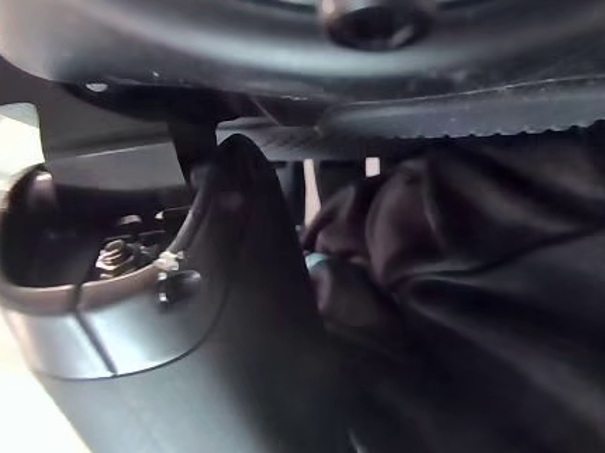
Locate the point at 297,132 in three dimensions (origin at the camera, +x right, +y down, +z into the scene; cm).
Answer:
(-0.1, -1.8, 8.3)

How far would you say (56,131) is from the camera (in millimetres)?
66

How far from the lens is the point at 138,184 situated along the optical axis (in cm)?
6.7

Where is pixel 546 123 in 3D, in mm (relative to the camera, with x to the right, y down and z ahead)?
(40, -17, 67)

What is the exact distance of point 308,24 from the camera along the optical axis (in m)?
0.05

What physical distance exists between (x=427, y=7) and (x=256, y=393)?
0.06 m

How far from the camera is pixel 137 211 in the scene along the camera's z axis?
0.07m

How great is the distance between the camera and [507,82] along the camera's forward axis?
0.06 m

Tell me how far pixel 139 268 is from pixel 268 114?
31 mm

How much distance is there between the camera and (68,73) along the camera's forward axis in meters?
0.06

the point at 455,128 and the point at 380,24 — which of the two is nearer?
the point at 380,24

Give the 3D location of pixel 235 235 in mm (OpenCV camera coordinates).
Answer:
(-10, 1, 67)

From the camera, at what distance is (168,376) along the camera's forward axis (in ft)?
0.20

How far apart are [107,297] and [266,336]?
0.03 metres

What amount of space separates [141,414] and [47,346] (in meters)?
0.02

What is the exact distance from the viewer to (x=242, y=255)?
0.222 feet

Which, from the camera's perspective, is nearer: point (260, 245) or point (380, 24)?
point (380, 24)

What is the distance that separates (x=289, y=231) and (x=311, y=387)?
30 mm

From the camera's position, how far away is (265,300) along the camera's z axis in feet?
0.23

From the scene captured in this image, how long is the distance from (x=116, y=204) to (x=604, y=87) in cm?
7.6

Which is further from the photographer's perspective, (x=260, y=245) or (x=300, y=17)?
(x=260, y=245)
